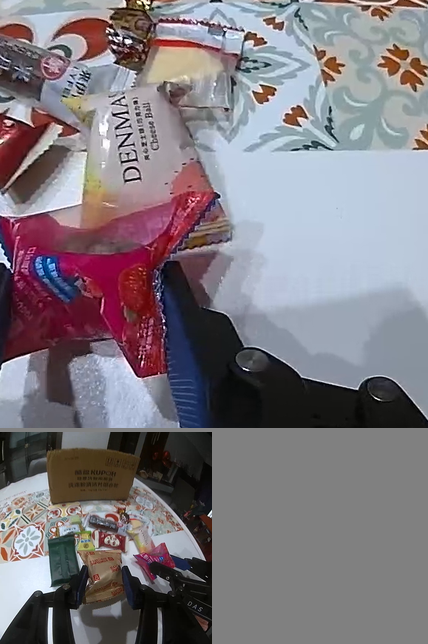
Camera distance of the Denma cheese ball bag at column 135, row 153 in centimeters? Digits only. 14.9
Which is nearer to us in this shot, pixel column 220, row 280 or the pink snack packet at column 91, row 271? pink snack packet at column 91, row 271
Check if pixel column 63, row 9 is closer to camera than pixel column 75, row 421. Write 1 for yes and 0 for no. 0
distance camera pixel column 318, row 218
(Unit: centimeters) Digits only. 16.5
Out of pixel column 134, row 253 and pixel column 374, row 362, which is closer in? pixel column 134, row 253
If you measured straight from the pink snack packet at column 91, row 271 to the Denma cheese ball bag at column 135, row 153 with a ruler, what would you get in centimeters? Digits only. 5.4
Camera-to-pixel column 10, row 344 range in centimeters? Digits only. 11.2
What's the straight distance from pixel column 220, row 280 over to pixel column 75, row 421 in centimeters? Digits only. 6.5
